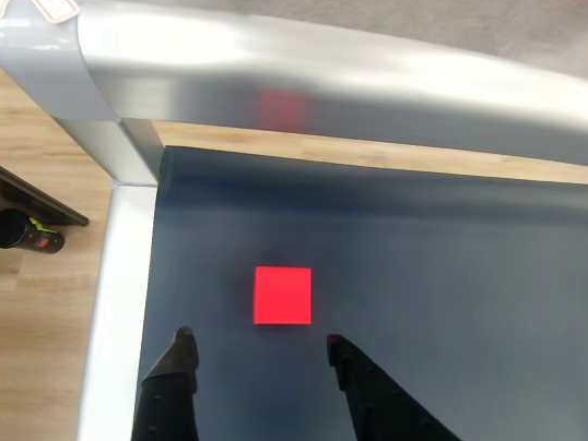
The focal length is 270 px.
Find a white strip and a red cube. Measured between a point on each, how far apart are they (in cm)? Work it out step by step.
White strip: at (106, 414), depth ≈ 15.0 cm
Red cube: at (281, 288), depth ≈ 14.3 cm
Difference in the image plane ≈ 12.0 cm
Depth difference = 15.0 − 14.3 = 0.7 cm
Distance = √(difference in the image plane² + depth difference²) = √(12.0² + 0.7²) = 12.0 cm
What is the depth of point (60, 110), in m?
0.11
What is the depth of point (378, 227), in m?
0.19
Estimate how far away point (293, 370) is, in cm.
16.7
